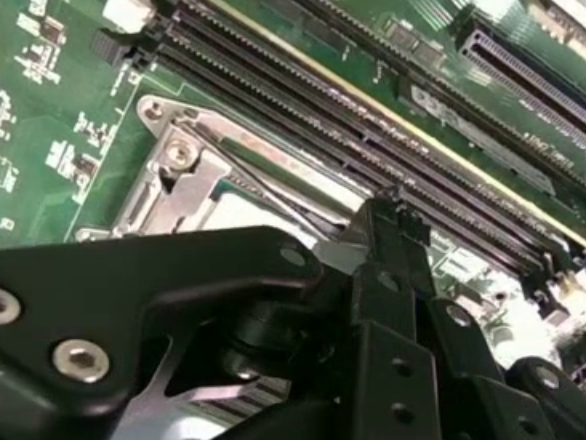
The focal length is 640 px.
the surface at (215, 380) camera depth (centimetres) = 11
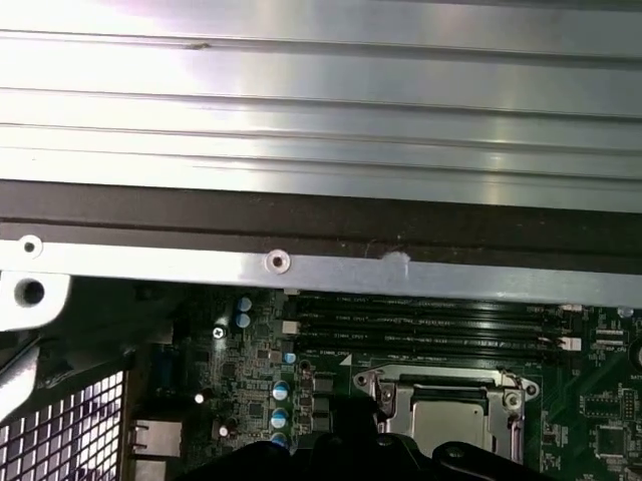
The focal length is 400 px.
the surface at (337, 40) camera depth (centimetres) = 25
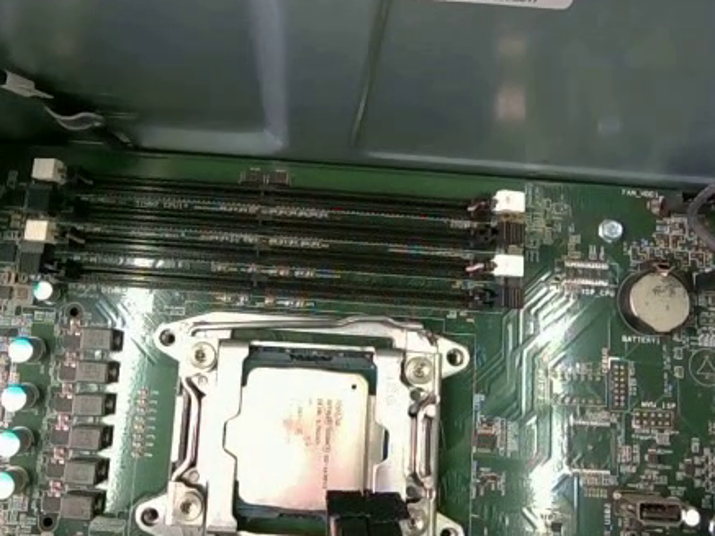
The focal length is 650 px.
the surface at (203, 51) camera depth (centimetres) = 15
